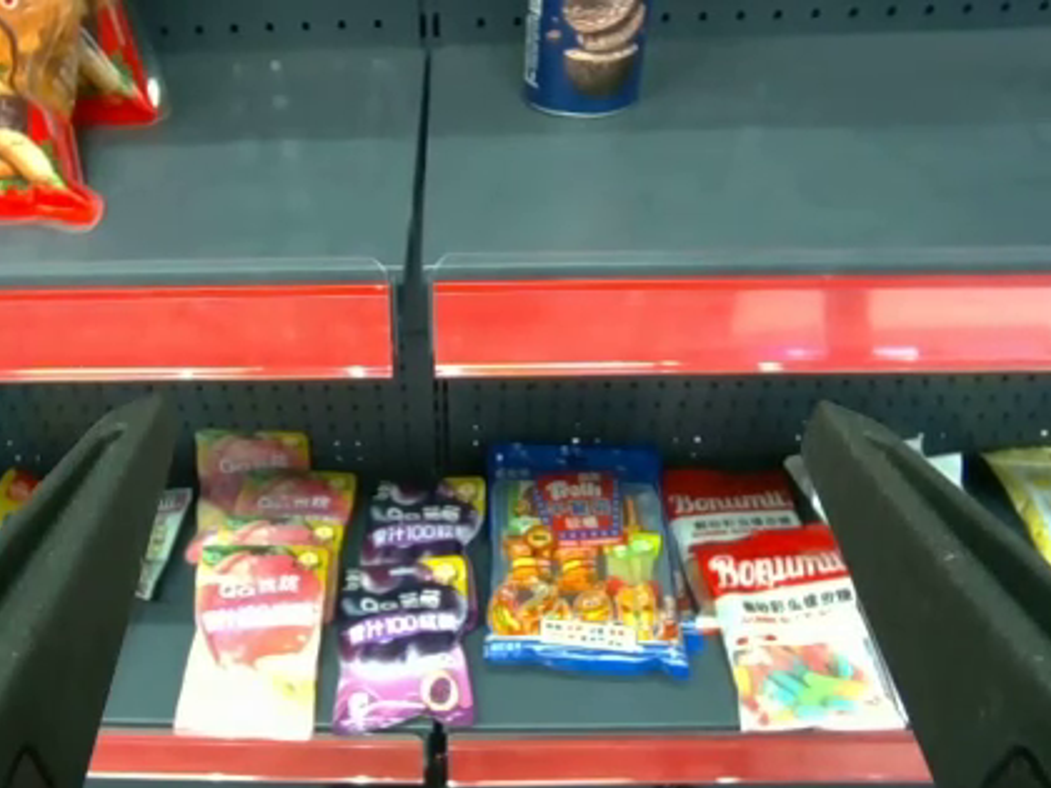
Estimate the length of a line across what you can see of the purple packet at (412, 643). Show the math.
True size ≈ 9.5 cm
Edge pixels: (341, 646), (458, 642)
Apparent size = √((458 - 341)² + (646 - 642)²) = 117 px
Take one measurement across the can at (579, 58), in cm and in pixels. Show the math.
True size ≈ 6.2 cm
Edge pixels: (526, 58), (641, 58)
Apparent size = 641 - 526 = 115 px
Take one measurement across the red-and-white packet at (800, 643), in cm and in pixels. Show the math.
True size ≈ 16.3 cm
Edge pixels: (770, 531), (824, 727)
Apparent size = √((824 - 770)² + (727 - 531)²) = 203 px
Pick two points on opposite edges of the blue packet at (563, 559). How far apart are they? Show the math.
True size ≈ 14.5 cm
Edge pixels: (494, 557), (666, 562)
Apparent size = √((666 - 494)² + (562 - 557)²) = 172 px
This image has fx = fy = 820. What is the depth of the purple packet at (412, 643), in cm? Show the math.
Depth = focal length × true size / apparent size = 820 × 9.5 / 117 = 66.6 cm
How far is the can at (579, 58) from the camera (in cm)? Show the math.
Depth = focal length × true size / apparent size = 820 × 6.2 / 115 = 44.2 cm
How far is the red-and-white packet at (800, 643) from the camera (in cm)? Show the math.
Depth = focal length × true size / apparent size = 820 × 16.3 / 203 = 65.8 cm
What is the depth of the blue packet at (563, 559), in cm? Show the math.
Depth = focal length × true size / apparent size = 820 × 14.5 / 172 = 69.1 cm
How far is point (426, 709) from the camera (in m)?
0.624
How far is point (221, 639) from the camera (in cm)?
65.9
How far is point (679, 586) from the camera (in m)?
0.687
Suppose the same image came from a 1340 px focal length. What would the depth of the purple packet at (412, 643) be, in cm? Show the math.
Depth = focal length × true size / apparent size = 1340 × 9.5 / 117 = 108.8 cm
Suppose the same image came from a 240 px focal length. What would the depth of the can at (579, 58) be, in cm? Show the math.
Depth = focal length × true size / apparent size = 240 × 6.2 / 115 = 12.9 cm
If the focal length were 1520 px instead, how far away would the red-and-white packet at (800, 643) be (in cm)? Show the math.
Depth = focal length × true size / apparent size = 1520 × 16.3 / 203 = 122.0 cm
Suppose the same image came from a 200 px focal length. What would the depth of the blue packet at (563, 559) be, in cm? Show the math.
Depth = focal length × true size / apparent size = 200 × 14.5 / 172 = 16.9 cm
